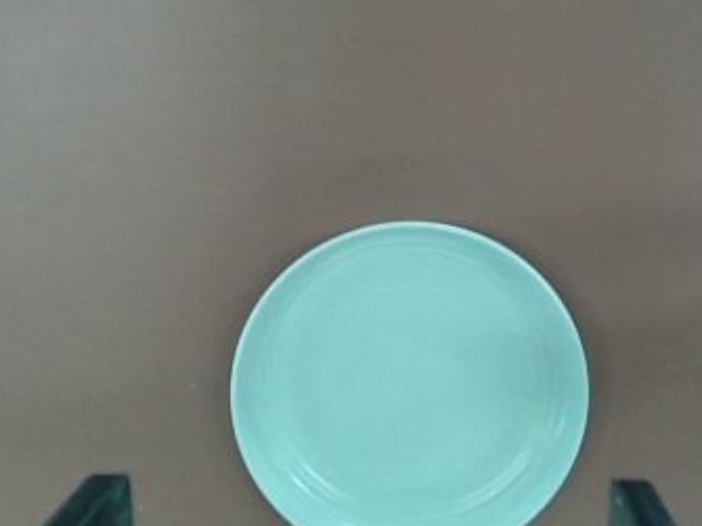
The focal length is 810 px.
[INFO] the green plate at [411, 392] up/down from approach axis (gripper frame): down by 3 inches
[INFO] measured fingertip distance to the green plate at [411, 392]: 12 inches
